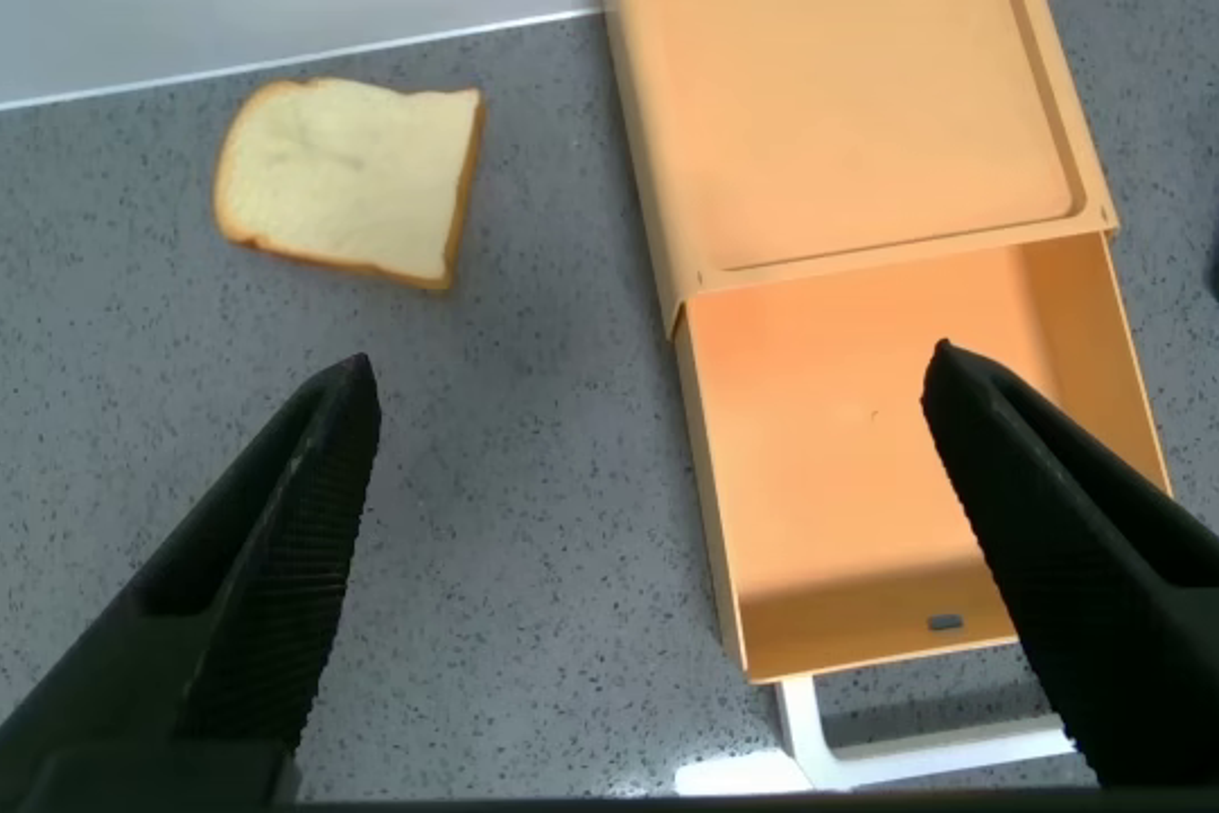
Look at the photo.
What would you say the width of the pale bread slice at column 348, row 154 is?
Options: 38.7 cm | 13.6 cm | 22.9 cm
13.6 cm
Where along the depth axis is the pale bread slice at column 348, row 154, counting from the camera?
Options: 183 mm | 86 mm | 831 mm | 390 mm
390 mm
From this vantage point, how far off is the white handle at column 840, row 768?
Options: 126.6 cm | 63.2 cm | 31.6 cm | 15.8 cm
31.6 cm
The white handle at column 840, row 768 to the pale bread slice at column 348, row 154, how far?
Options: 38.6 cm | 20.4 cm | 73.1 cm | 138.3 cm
38.6 cm
